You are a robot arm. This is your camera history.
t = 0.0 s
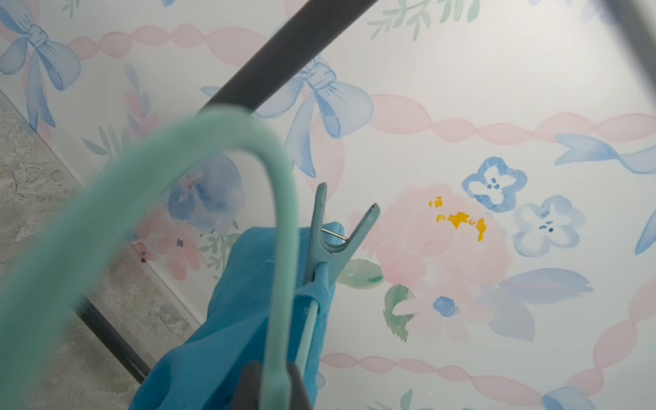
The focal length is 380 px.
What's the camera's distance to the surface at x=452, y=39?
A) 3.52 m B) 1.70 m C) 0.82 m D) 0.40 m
D

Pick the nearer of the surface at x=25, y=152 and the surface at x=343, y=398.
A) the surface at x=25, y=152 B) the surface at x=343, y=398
A

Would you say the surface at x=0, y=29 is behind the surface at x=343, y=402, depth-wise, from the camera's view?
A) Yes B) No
B

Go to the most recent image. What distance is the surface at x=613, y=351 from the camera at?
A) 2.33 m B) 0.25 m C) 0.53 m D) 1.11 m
C

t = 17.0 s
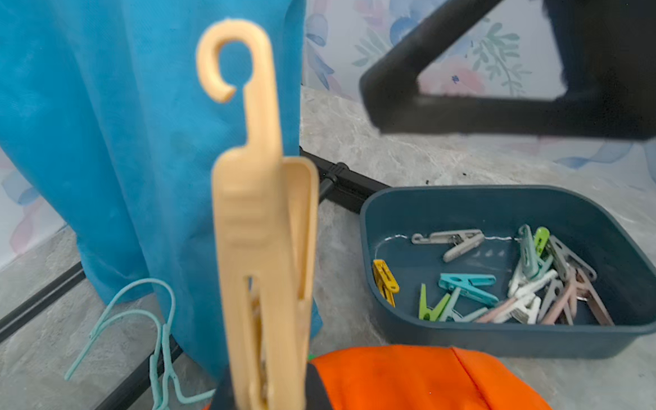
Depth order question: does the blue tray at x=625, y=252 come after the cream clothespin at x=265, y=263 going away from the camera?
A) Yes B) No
A

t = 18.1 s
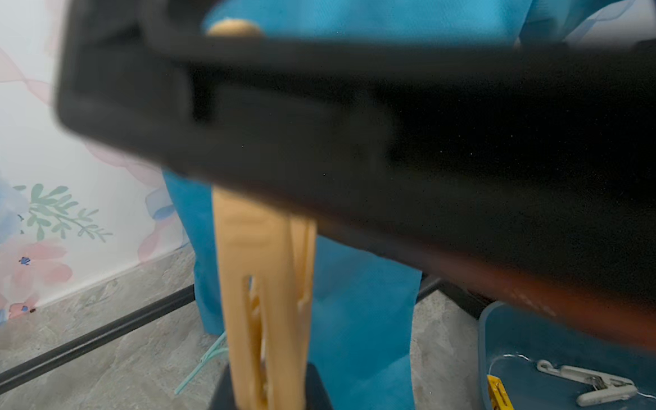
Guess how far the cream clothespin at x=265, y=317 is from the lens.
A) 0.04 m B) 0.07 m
B

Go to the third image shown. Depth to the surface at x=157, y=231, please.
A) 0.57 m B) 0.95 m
A

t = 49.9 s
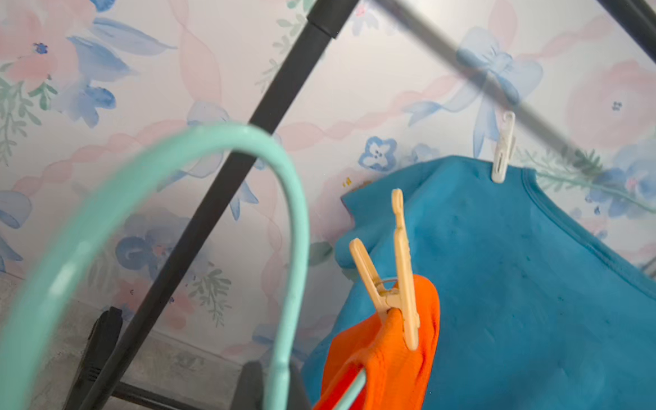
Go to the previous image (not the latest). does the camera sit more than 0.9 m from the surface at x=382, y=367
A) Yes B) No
B

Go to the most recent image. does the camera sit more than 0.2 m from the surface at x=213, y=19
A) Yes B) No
A

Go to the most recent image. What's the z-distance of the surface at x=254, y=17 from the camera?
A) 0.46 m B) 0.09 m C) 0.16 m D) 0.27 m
A

